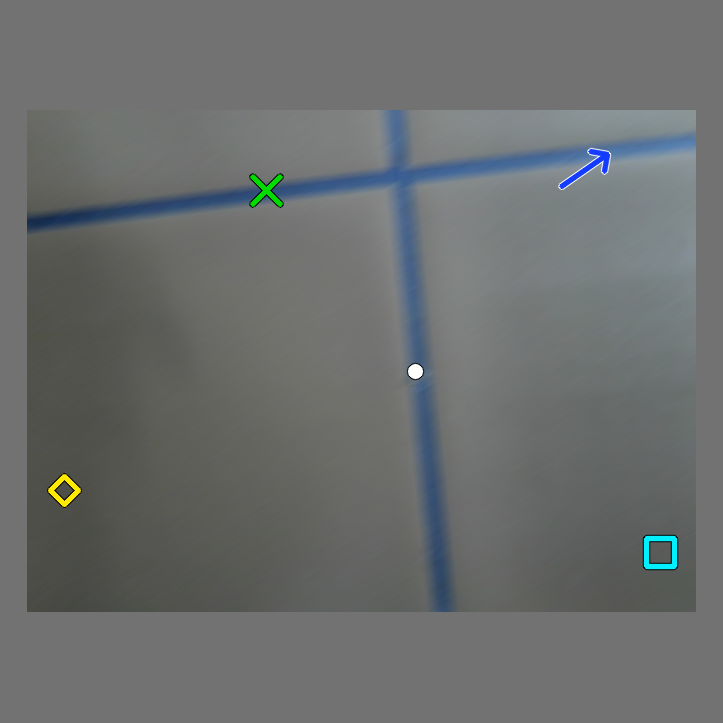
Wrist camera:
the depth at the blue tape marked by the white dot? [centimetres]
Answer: Approx. 33.1 cm
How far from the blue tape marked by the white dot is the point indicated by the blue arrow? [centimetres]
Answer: Approx. 18.7 cm
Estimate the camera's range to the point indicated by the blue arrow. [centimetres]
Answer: Approx. 31.3 cm
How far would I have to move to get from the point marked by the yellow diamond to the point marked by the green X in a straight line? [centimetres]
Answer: Approx. 25.7 cm
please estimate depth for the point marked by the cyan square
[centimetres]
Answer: Approx. 33.5 cm
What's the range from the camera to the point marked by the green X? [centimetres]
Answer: Approx. 32.4 cm
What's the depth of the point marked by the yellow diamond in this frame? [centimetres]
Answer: Approx. 34.9 cm
